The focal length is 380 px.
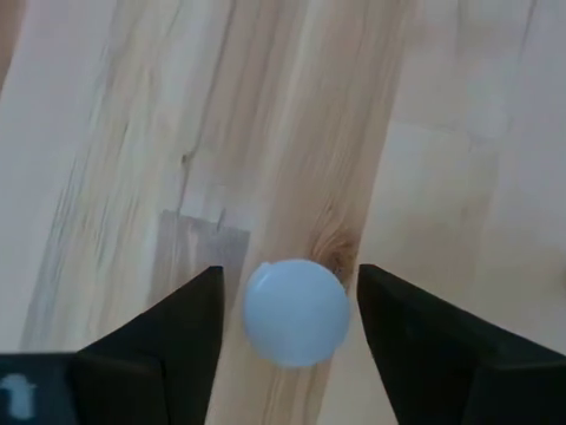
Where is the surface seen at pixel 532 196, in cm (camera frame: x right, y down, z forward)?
(9.7, -0.6, 15.3)

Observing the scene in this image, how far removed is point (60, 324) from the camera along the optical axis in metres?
0.16

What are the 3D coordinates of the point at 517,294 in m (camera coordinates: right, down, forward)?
(0.089, 0.031, 0.150)

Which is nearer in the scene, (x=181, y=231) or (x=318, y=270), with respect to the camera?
(x=318, y=270)

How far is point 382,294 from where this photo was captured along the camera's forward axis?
0.290 feet

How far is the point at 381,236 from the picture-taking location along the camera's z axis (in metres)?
0.15

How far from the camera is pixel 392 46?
16.3cm

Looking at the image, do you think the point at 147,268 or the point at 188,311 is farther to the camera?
the point at 147,268

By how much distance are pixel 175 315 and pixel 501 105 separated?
0.15 metres

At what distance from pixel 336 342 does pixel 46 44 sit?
18.2 cm

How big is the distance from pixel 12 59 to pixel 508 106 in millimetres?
219

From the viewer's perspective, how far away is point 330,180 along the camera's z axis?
0.518 ft

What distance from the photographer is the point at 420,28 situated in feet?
0.54

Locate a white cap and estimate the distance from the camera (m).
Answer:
[295, 312], 0.093 m

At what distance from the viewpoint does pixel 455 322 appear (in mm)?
71

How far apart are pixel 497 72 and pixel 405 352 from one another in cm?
13.3

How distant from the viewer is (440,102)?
159mm

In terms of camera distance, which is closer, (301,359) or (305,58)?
(301,359)
